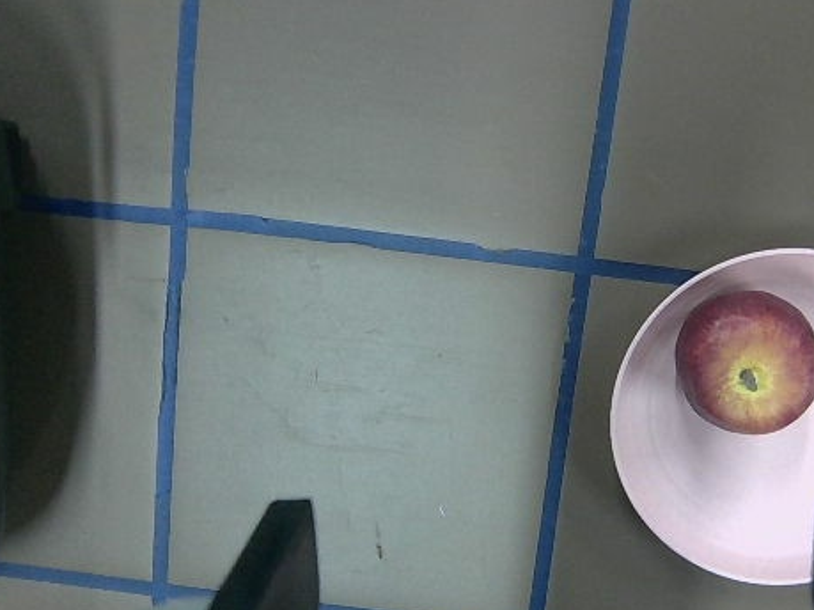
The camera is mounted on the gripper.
[request] If the red apple were slid right in the camera's view with the gripper held still, would the two get closer?
[reply] no
[request] Is there more horizontal room between the red apple and the right edge of the photo than between it and the left edge?
[reply] no
[request] Which edge of the photo, left or right, is the wide pink plate at <727, 500> farther from?
[reply] left
